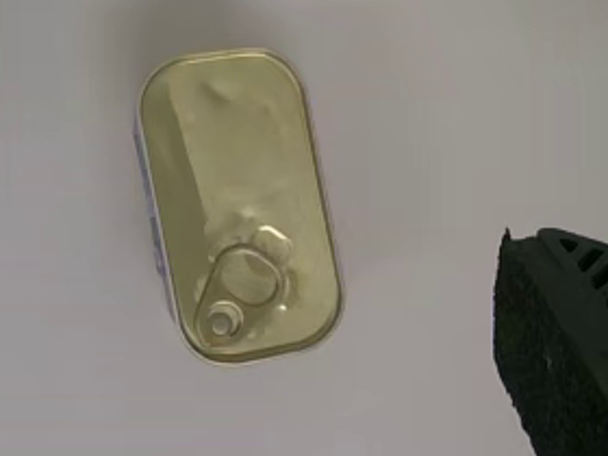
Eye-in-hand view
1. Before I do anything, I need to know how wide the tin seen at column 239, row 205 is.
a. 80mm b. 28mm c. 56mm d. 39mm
c. 56mm
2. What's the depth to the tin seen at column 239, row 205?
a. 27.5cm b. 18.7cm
a. 27.5cm
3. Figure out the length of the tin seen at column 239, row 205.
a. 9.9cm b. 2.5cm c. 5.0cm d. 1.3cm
a. 9.9cm
